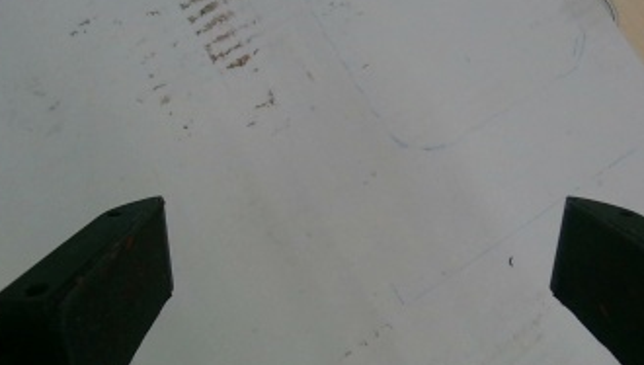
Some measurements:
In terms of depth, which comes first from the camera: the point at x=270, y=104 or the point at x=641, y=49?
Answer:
The point at x=270, y=104.
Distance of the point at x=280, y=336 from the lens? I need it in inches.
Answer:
Approximately 9.9 in.
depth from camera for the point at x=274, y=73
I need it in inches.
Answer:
Approximately 11.2 in.
